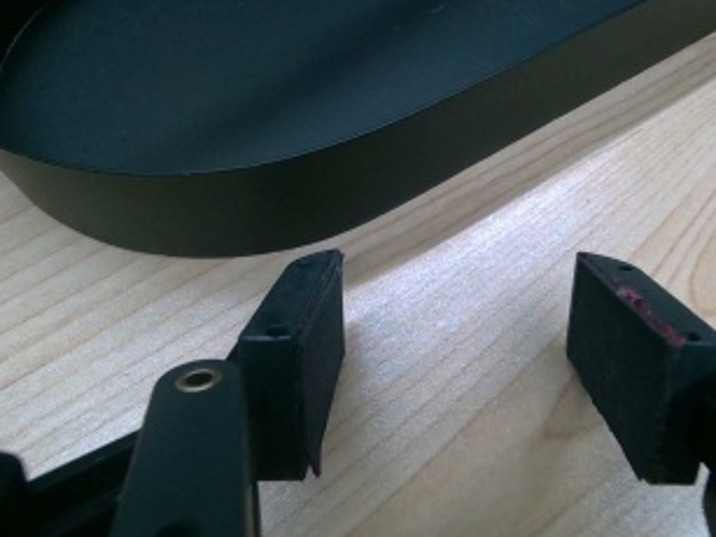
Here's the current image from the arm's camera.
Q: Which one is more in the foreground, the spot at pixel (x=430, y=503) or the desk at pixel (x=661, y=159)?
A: spot at pixel (x=430, y=503)
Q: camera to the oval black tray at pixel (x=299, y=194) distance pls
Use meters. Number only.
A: 0.107
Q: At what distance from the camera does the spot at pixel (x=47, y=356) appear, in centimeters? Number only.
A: 11.5
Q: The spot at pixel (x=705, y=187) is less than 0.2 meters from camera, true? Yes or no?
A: Yes
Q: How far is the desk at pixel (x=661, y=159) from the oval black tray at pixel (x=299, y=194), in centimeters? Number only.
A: 9.7
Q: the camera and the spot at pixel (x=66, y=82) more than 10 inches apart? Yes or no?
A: No
